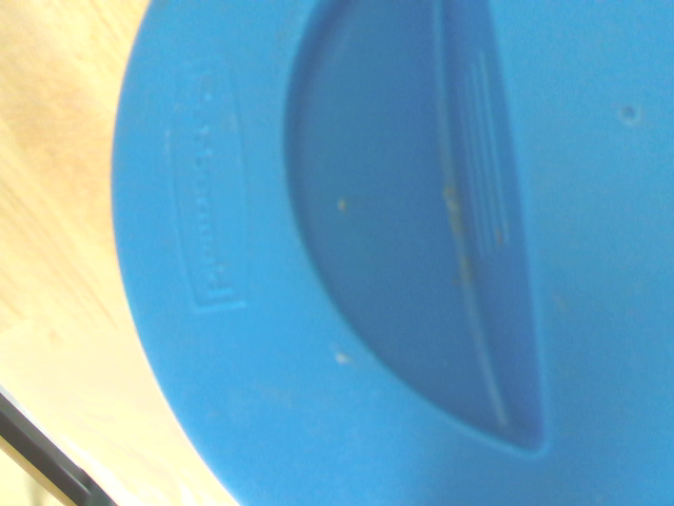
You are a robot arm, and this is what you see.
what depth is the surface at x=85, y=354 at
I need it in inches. 15.9 inches
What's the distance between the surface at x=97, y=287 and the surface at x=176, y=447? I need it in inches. 5.3 inches
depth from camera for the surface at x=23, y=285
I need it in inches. 14.8 inches
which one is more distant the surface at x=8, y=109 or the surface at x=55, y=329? The surface at x=55, y=329
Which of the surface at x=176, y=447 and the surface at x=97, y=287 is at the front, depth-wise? The surface at x=97, y=287
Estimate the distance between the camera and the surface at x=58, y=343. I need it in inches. 15.6 inches
